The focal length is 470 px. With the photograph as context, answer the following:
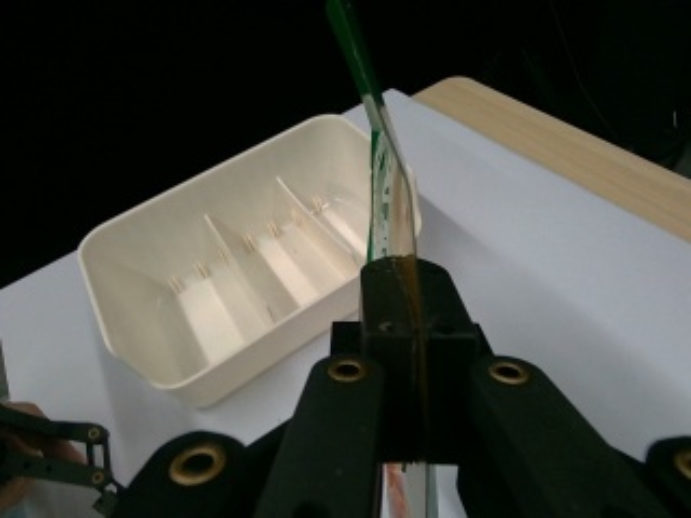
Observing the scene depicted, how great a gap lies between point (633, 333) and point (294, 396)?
24.1 centimetres

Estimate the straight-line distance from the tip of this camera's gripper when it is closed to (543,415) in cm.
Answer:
5.6

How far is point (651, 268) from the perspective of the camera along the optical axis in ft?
1.16

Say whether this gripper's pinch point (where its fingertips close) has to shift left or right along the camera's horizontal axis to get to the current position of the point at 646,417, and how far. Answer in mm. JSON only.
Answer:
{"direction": "right", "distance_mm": 173}

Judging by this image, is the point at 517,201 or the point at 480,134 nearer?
the point at 517,201

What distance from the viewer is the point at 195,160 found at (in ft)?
3.75

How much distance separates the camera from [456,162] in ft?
1.59

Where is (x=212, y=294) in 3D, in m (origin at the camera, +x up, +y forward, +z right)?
(-0.032, 0.418, -0.118)

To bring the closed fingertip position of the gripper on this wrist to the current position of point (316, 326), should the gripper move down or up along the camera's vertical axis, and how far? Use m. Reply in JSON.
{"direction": "down", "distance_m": 0.042}

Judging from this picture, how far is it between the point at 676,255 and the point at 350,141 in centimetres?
27.7

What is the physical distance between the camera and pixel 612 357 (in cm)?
31.1

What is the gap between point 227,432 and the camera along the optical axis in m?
0.33

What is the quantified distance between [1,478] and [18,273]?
1.05 meters

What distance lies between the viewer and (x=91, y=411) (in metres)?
0.36

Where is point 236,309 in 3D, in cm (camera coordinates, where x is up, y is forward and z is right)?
(-4.3, 40.1, -9.3)

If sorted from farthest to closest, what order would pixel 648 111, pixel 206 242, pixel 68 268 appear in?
pixel 648 111, pixel 68 268, pixel 206 242

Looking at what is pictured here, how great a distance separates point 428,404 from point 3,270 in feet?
4.21

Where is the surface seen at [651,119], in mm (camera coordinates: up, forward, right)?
(403, 1333, 884)

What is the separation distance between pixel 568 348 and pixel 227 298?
0.27m

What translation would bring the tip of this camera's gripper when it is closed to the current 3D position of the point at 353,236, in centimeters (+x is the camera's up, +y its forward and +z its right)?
(3.0, 32.4, -0.4)

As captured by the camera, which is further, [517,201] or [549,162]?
[549,162]

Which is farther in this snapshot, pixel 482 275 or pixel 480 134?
pixel 480 134

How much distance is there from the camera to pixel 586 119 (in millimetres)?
1456

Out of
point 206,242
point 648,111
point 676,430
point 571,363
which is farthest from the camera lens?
point 648,111

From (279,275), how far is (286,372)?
3.94 inches

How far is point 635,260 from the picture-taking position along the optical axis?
36.3 cm

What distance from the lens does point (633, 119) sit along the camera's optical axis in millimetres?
1360
